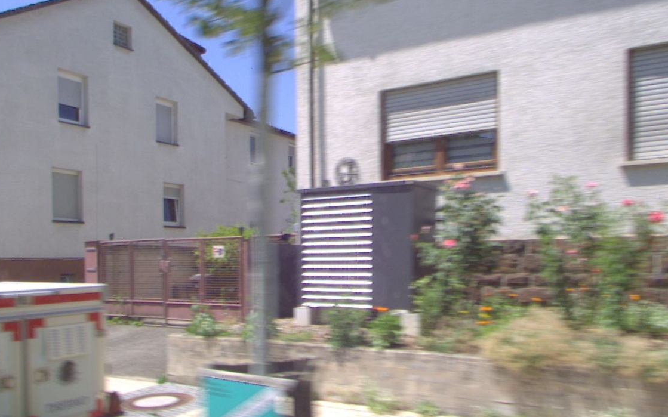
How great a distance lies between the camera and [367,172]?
353 inches

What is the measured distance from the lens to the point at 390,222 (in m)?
6.65

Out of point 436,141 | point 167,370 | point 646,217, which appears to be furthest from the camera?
point 436,141

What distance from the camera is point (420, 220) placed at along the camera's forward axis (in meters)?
6.68

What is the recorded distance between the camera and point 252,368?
6.31m

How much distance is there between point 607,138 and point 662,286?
182cm

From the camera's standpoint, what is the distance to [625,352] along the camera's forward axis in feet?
14.7

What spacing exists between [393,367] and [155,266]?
31.2 ft

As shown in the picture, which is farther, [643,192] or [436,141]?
[436,141]

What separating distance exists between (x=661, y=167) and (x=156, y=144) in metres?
16.3

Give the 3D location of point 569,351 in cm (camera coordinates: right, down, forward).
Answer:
(192, 112, 467)

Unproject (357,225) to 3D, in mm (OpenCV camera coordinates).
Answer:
(283, 194, 6873)

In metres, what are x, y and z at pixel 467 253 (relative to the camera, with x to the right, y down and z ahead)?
(1.31, 0.43, 5.71)

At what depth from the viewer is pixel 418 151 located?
344 inches

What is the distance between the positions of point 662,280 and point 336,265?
3780 mm

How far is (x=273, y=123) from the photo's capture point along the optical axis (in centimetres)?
258

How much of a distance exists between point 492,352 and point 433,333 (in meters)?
0.72

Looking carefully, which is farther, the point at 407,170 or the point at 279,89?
the point at 407,170

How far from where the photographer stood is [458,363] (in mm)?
5095

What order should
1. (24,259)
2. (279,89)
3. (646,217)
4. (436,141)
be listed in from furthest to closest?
(24,259) > (436,141) > (646,217) > (279,89)

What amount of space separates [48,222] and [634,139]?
14.9m

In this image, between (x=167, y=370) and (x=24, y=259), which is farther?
(x=24, y=259)

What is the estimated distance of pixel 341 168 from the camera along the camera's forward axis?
919 centimetres
